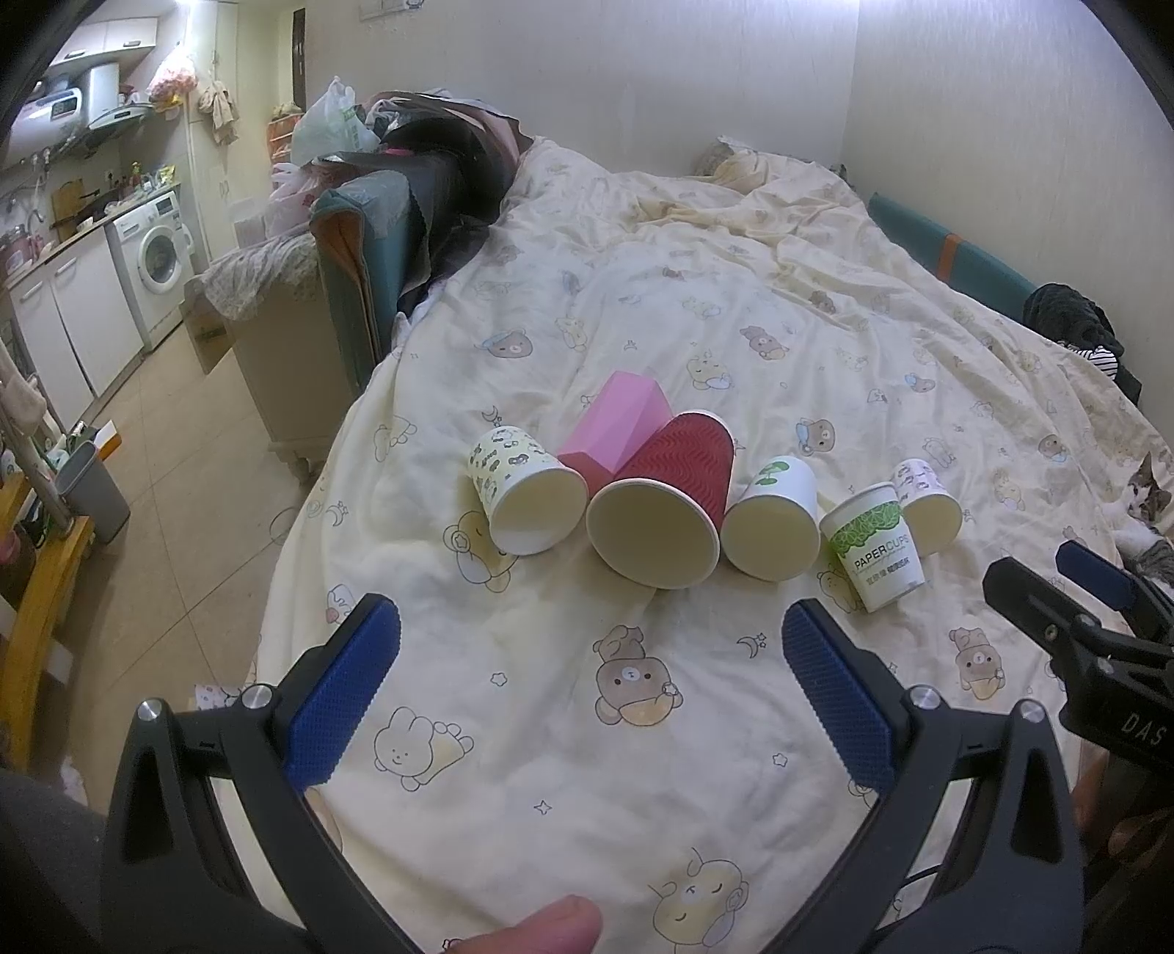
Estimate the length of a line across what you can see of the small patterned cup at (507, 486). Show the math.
Physical size ~ 8.9 cm
Opposite edges: (469, 456), (568, 535)
Size in pixels = sqrt((568 - 469)**2 + (535 - 456)**2) = 127 px
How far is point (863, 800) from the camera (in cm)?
17.9
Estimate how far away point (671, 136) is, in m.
1.267
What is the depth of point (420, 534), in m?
0.285
